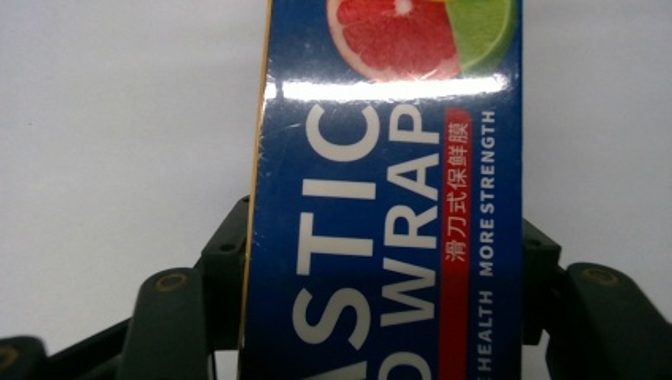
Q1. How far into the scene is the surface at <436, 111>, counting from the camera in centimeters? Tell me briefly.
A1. It's about 6.8 cm away.

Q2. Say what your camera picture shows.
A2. It shows a blue plastic wrap box between the dark fingers of a gripper, against a pale background.

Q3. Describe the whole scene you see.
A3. A shiny blue box of plastic wrap with large white lettering, a red strip with Chinese characters and citrus fruit pictures fills the middle of the view. Dark gripper parts are visible on both sides of it. The background is a plain, pale surface.

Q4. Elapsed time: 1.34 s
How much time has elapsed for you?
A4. 1.34 s

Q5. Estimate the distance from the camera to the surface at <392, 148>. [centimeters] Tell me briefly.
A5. The surface at <392, 148> sits about 6.8 cm away.

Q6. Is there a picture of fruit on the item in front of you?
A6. Yes, it has citrus fruit pictured on it.

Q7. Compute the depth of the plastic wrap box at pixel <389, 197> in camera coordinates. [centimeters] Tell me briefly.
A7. Roughly 6.7 cm.

